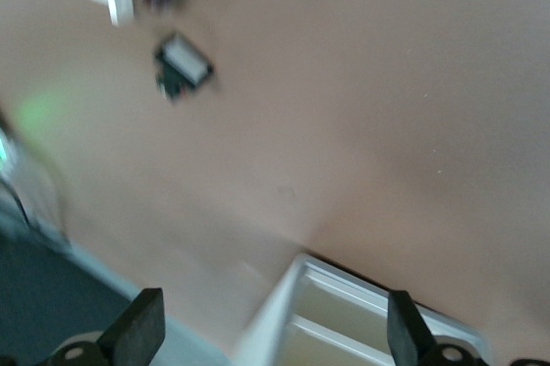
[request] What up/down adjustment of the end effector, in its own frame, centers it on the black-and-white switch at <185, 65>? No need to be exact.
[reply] up: 14cm
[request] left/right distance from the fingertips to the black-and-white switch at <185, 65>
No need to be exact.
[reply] left: 10cm
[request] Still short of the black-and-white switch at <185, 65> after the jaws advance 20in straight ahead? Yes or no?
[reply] no
